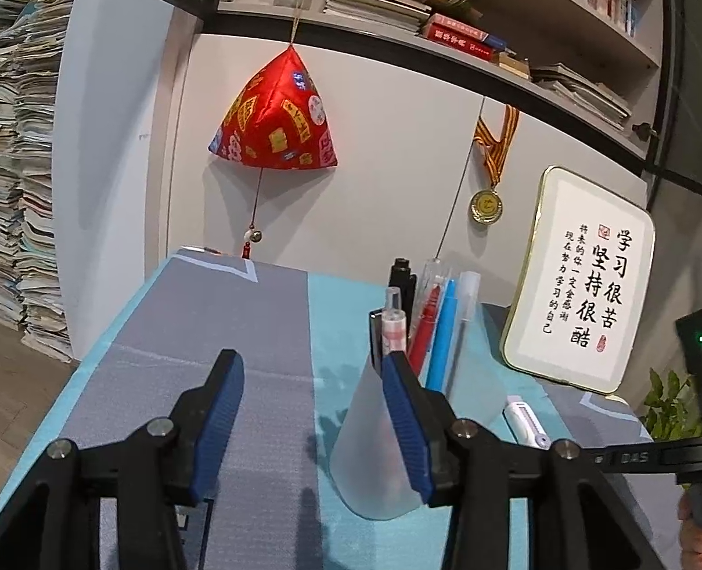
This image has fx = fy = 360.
I'm wondering how far the spot at (524,412) is from the spot at (364,292). Report lengths in inches. No need to be exact. Return JSON. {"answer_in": 9}
dist the spot at (601,435) to the spot at (450,199) in inches? No need to be exact. Return JSON. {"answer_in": 19}
How much distance separates the camera from the spot at (217,165) in inches? No need to be exact. Return JSON. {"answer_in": 22}
Depth of the spot at (450,199) from the viewer in inches? No need to be exact. Return JSON. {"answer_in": 25}
In three-dimensional space, how far apart are the spot at (217,165) and the spot at (315,509) in inches? No need to be exact. Return JSON. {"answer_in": 22}
Taking the spot at (315,509) as the reference, how far behind it is the spot at (601,435) in depth in inches? No need to be exact. Return JSON. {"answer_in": 4}
